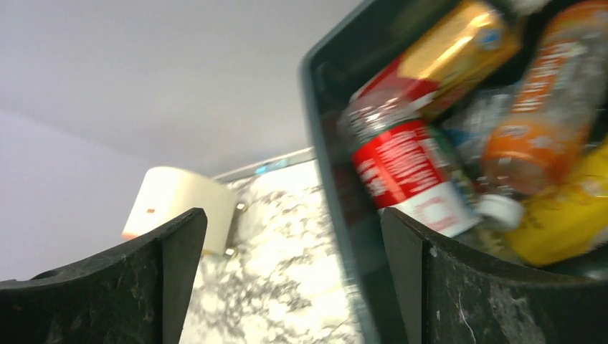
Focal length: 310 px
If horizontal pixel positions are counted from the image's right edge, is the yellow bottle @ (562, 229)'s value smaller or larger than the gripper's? Smaller
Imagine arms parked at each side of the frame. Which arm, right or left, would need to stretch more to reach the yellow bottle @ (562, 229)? Left
